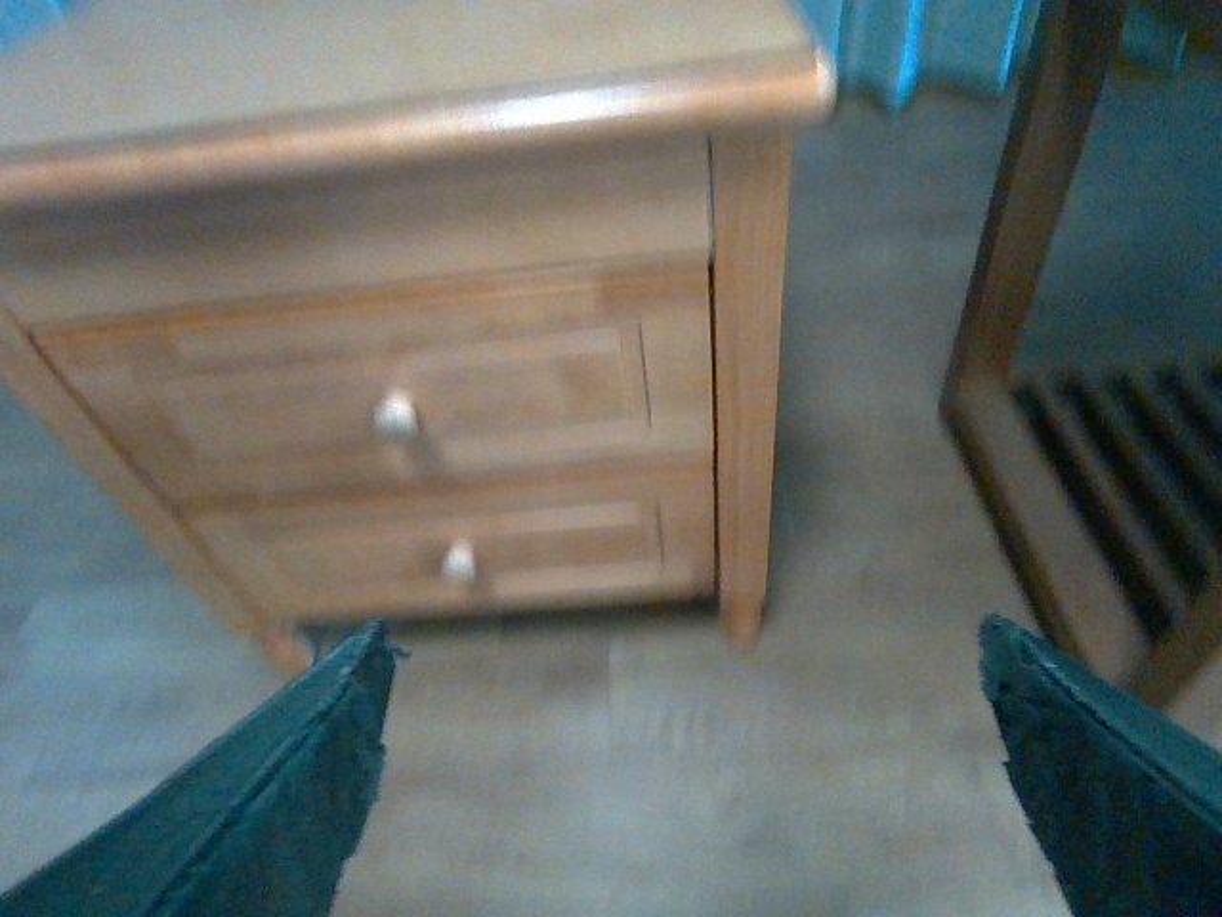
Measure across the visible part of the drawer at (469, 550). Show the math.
Real size ≈ 37.3 cm
Edges: (227, 574), (712, 528)
Apparent size = √((712 - 227)² + (574 - 528)²) = 487 px
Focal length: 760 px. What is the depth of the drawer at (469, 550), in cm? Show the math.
Depth = focal length · real size / apparent size = 760 · 37.3 / 487 = 58.2 cm
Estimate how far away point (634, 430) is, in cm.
47.9
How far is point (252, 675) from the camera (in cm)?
72.5
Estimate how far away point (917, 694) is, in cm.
63.6
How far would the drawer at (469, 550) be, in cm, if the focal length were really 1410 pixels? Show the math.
Depth = focal length · real size / apparent size = 1410 · 37.3 / 487 = 108.0 cm
